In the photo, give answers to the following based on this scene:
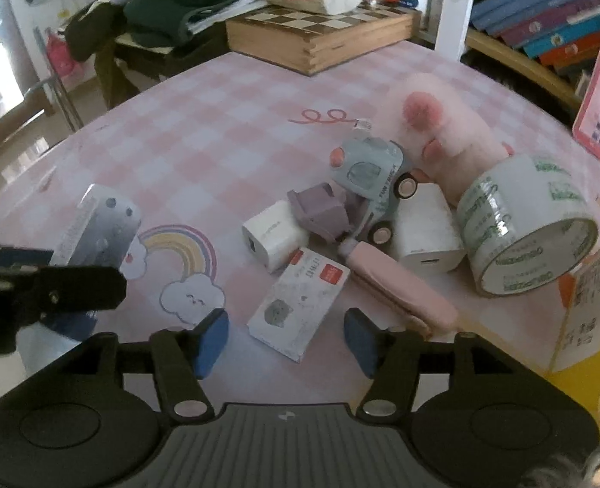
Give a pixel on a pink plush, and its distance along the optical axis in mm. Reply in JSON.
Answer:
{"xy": [446, 137], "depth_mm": 170}

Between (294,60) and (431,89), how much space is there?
20.6 cm

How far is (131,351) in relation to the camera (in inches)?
3.07

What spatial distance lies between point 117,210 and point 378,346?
0.121 metres

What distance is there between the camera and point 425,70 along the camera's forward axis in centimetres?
35.0

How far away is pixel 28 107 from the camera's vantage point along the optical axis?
1.589 meters

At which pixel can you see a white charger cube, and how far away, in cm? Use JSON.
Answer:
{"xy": [266, 238], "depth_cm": 17.0}

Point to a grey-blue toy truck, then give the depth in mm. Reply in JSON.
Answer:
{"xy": [371, 184], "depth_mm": 160}

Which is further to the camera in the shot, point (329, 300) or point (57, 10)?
point (57, 10)

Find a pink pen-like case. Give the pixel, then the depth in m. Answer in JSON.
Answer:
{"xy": [399, 286], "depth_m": 0.160}

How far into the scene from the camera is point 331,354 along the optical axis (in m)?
0.159

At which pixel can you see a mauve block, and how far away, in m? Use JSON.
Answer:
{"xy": [323, 213], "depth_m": 0.170}

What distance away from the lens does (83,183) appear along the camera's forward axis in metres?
0.231

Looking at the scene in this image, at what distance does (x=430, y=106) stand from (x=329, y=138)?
0.349 ft

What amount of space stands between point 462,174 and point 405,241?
62mm

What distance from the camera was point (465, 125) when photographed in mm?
168

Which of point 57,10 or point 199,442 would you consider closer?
point 199,442

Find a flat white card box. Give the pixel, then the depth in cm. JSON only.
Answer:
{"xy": [298, 299], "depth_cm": 16.3}

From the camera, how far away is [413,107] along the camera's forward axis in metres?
0.169

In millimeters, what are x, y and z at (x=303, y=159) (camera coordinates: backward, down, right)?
(-242, -65, 3)

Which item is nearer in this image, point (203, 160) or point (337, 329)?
point (337, 329)

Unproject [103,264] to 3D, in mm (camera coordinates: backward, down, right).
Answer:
(-124, 9, -87)

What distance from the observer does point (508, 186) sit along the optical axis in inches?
5.30
